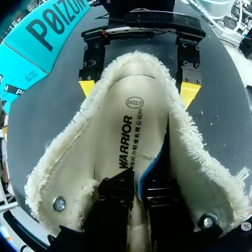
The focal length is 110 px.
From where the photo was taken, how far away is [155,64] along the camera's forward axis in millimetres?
79

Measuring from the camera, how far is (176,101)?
6.7 cm

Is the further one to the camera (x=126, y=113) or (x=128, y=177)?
(x=126, y=113)

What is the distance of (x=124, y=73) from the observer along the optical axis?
0.105 m

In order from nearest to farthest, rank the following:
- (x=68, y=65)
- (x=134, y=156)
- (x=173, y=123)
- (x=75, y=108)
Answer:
(x=173, y=123) < (x=134, y=156) < (x=75, y=108) < (x=68, y=65)

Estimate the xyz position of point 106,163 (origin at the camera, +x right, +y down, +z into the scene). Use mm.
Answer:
(-20, 37, 106)

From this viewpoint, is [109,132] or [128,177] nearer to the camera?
[128,177]

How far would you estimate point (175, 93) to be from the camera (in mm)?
70

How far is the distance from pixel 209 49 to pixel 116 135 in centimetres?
20.8

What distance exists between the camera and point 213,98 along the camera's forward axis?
10.7cm

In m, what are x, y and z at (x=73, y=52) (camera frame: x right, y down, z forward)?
(-0.115, -0.152, 0.175)

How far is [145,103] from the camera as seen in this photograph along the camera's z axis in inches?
4.20

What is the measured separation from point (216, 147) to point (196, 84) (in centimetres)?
8.1

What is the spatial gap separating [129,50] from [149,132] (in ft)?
0.434

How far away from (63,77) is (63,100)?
0.050 meters

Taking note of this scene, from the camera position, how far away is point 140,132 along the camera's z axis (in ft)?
0.344

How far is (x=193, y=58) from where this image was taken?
7.4cm

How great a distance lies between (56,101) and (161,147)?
175 mm

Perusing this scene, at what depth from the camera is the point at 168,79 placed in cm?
7.4

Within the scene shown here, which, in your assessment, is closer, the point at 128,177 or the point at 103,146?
the point at 128,177

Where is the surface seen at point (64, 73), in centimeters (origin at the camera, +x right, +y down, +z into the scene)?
(-11.8, -9.7, 16.8)

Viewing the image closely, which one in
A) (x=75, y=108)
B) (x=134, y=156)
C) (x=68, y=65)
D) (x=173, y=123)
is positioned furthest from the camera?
(x=68, y=65)
